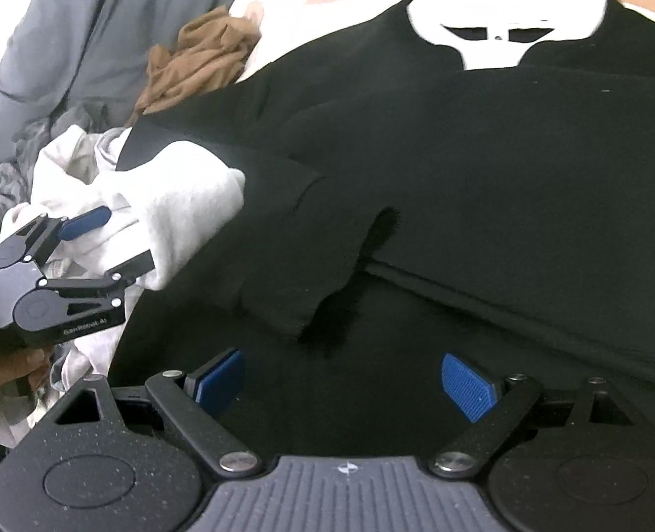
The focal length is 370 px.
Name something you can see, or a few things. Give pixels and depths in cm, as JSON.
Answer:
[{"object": "white collar", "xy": [507, 32], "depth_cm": 24.1}]

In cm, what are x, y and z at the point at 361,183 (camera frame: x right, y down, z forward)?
(2.3, -5.8, 25.3)

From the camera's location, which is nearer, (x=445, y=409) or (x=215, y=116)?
(x=445, y=409)

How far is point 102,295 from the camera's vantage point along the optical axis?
235 millimetres

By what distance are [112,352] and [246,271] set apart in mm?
176

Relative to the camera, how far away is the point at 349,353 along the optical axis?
216 millimetres

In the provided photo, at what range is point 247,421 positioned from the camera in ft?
0.771

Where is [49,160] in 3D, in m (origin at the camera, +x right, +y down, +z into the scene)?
(-0.362, -0.136, 0.362)

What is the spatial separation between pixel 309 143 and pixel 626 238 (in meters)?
0.243

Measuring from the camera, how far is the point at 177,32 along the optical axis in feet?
1.620

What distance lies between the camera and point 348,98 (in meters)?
0.295

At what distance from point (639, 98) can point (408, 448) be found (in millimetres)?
262

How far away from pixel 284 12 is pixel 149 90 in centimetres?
20.9

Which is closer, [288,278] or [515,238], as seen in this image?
[515,238]

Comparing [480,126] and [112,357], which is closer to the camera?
[480,126]

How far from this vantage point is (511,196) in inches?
7.57

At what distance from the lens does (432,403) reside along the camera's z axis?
17.9 centimetres

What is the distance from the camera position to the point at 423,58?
0.271 metres
